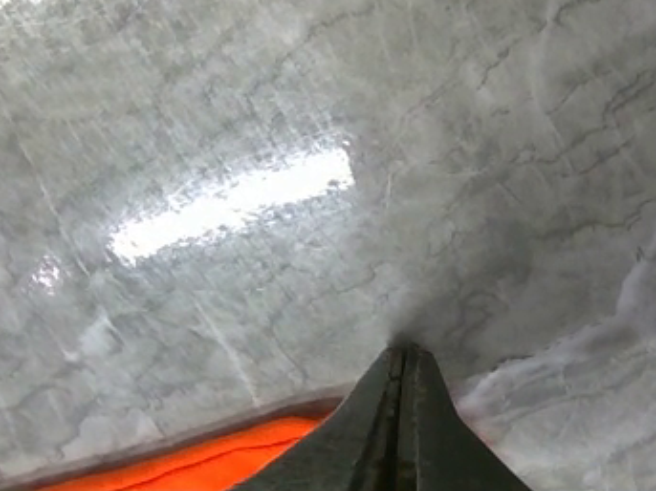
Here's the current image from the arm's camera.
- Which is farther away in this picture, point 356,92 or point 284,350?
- Point 284,350.
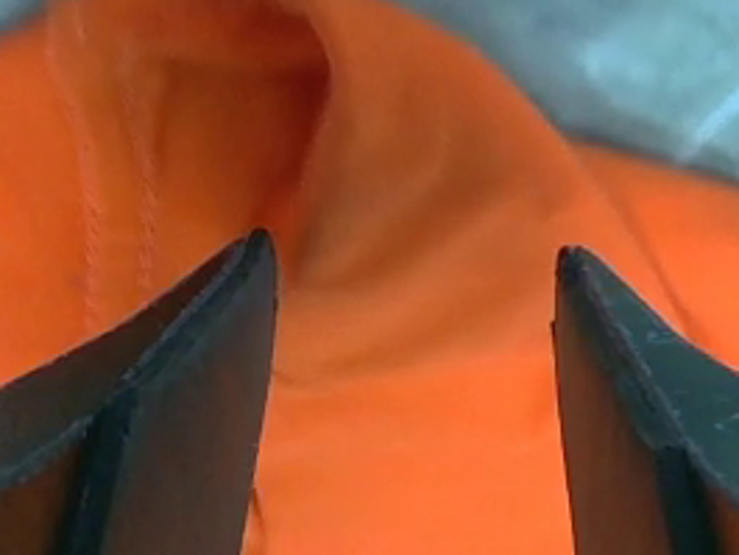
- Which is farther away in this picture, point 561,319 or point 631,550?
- Point 561,319.
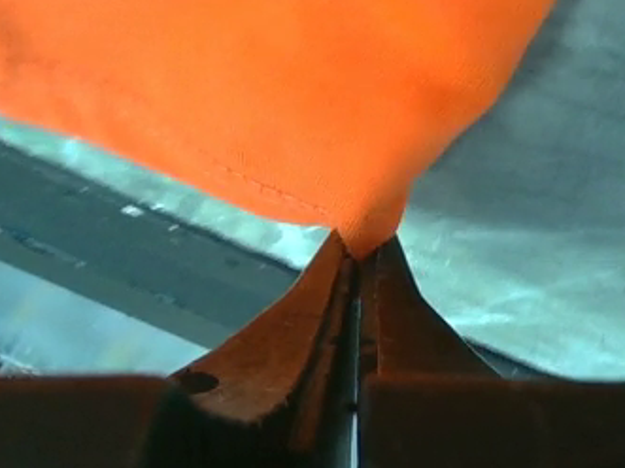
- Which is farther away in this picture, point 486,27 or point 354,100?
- Point 354,100.
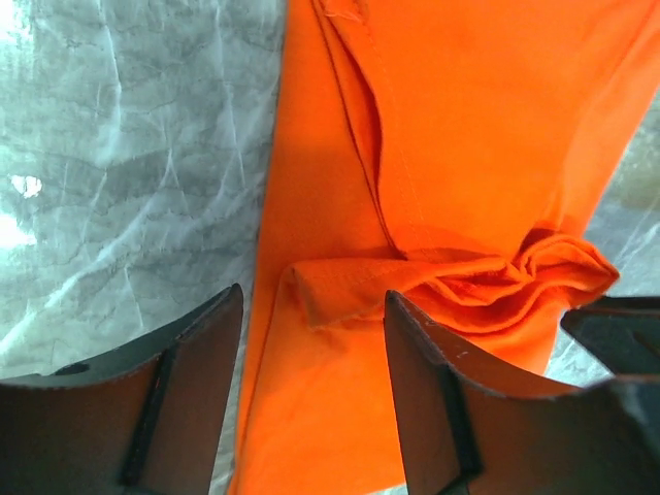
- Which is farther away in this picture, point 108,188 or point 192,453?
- Point 108,188.
